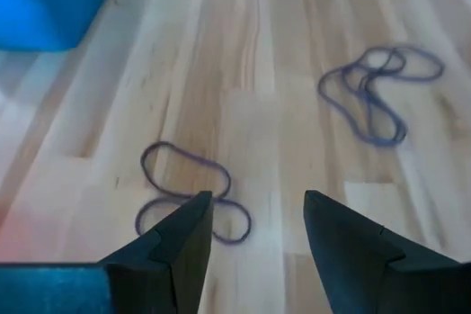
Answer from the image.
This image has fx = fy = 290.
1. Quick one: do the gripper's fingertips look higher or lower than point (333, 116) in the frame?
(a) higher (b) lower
(b) lower
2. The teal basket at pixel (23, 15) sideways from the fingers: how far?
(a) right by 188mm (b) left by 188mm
(b) left by 188mm
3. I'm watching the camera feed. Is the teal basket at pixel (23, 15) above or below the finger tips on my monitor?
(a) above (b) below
(a) above
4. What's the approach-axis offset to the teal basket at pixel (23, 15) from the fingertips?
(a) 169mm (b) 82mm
(a) 169mm
